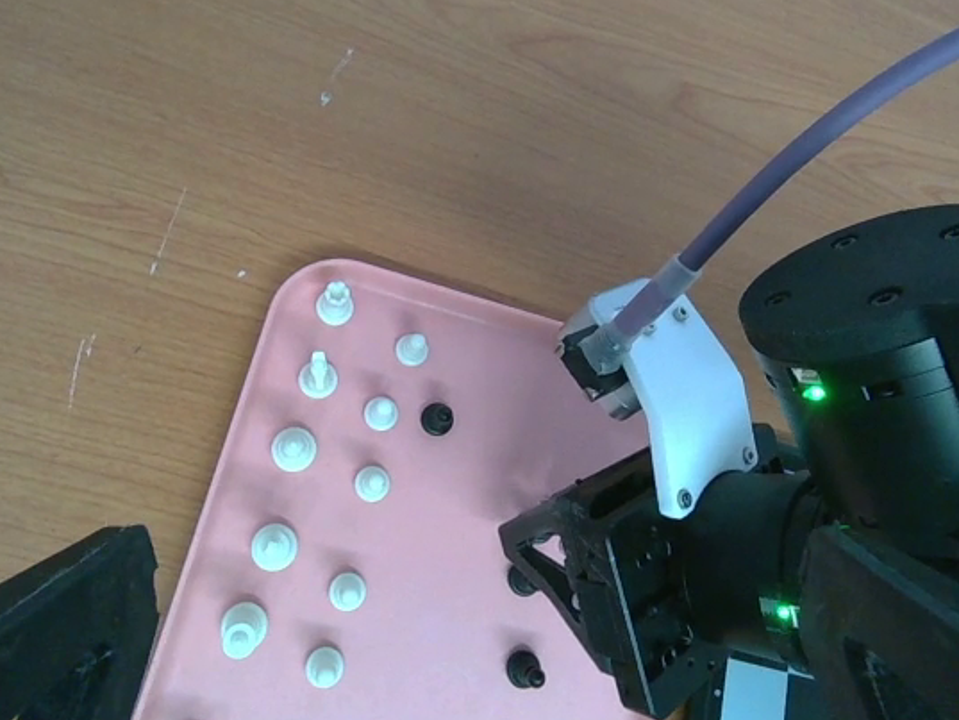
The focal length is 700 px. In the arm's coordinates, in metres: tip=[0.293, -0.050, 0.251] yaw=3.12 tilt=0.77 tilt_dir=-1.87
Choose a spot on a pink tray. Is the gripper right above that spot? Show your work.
Pink tray: pixel (434, 631)
Going straight down, the gripper lands at: (347, 543)
Offset right in the image ≈ 0.041 m
Offset up in the image ≈ -0.038 m
Image right, in the arm's axes = (cos(yaw), sin(yaw)) = (cos(3.12), sin(3.12)) = (-1.000, 0.022)
Image up, in the arm's axes = (-sin(yaw), cos(yaw)) = (-0.022, -1.000)
Move = offset right * image right + offset up * image up = 0.041 * (-1.000, 0.022) + (-0.038) * (-0.022, -1.000) = (-0.040, 0.039) m
New position = tip + move = (0.293, -0.050) + (-0.040, 0.039) = (0.253, -0.011) m
Length of the move = sqrt((-0.040)^2 + 0.039^2) = 0.056 m
Lined up (within 0.02 m)? 0.056 >= 0.02, so no
